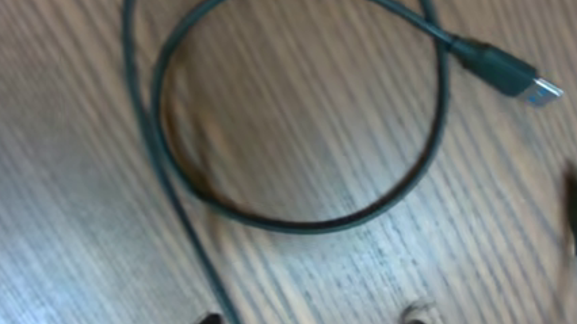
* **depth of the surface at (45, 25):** 17.3cm
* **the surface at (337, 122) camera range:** 18.3cm
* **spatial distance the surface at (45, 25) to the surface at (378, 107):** 13.2cm
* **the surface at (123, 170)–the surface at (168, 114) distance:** 2.9cm
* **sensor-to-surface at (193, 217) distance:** 18.5cm
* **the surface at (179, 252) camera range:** 18.6cm
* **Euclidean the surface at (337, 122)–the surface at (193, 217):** 7.2cm
